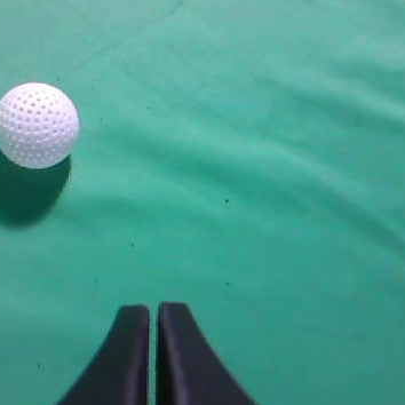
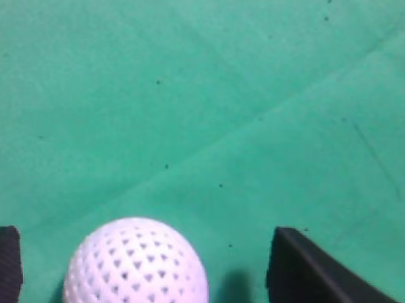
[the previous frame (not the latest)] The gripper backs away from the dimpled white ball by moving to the right.
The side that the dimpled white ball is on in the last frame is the left.
